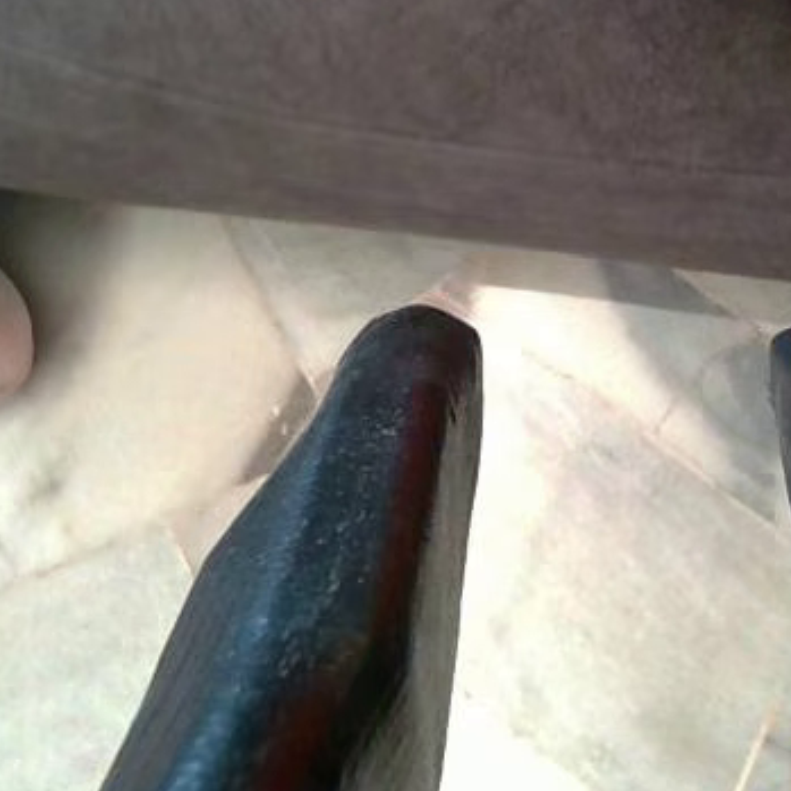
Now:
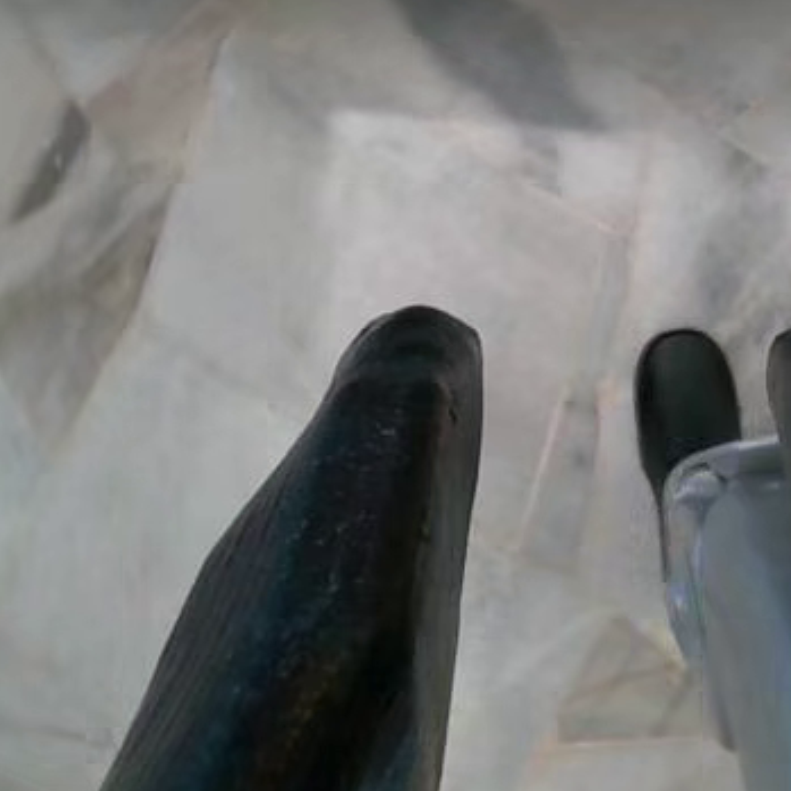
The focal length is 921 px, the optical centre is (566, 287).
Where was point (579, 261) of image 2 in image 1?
[789, 594]
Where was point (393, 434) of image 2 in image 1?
on the gripper
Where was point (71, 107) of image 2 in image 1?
[300, 381]
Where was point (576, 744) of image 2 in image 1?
out of view
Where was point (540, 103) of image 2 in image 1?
[758, 424]
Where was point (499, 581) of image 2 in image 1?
out of view
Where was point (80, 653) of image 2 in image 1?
out of view
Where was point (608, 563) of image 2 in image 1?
out of view
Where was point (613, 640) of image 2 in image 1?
out of view
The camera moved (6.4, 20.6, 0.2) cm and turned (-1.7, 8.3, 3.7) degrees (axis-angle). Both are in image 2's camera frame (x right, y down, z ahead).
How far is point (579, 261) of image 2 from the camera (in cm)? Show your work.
Match in image 1: (789, 594)
Lens distortion: small
Without the rotation = (789, 594) rotated by (1.7, -8.3, -3.7) degrees = (668, 546)
Parallax in y = 546 - 261 = 285 px
Pixels from centre = 546 - 287 = 259 px
Depth = (focal length · move down - pixels from centre · move ahead) / parallax = (921 · 20.6 - 259 · 0.2) / 285 = (18972.6 - 51.8) / 285 = 18920.8 / 285 = 66.4 cm
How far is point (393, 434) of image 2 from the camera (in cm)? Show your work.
Match in image 1: it moves with the camera, so can't triangulate
Depth ≈ 6.9 cm
